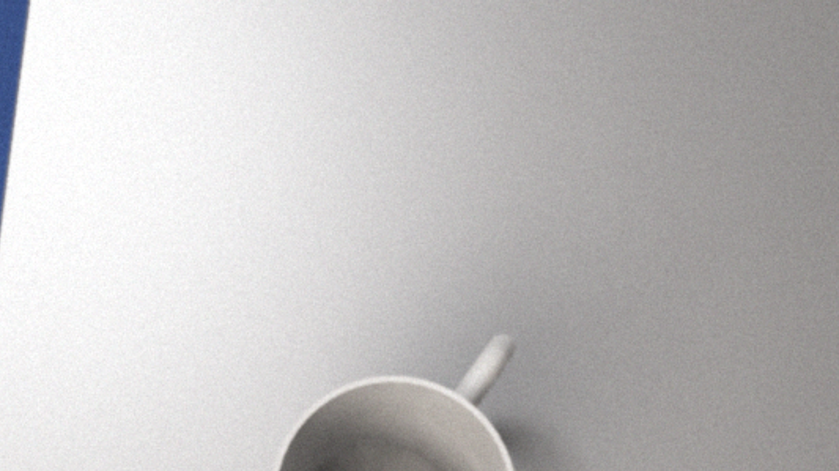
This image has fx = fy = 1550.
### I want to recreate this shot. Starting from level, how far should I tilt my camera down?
73 deg

